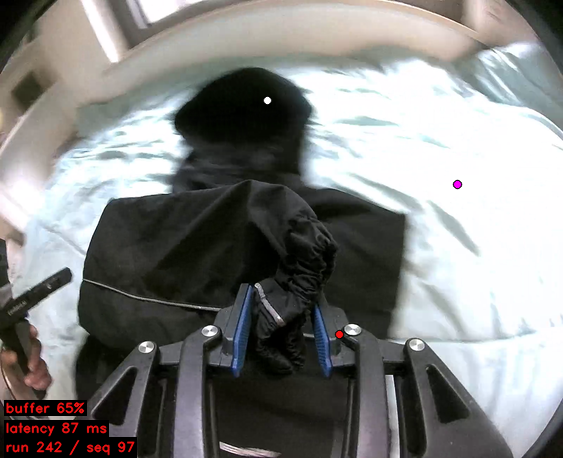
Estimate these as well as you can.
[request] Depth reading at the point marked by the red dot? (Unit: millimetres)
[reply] approx. 78mm
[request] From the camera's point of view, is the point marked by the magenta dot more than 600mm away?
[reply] no
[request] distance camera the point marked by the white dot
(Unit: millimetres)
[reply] approx. 296mm
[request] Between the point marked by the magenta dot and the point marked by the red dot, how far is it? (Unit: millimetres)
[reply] approx. 359mm
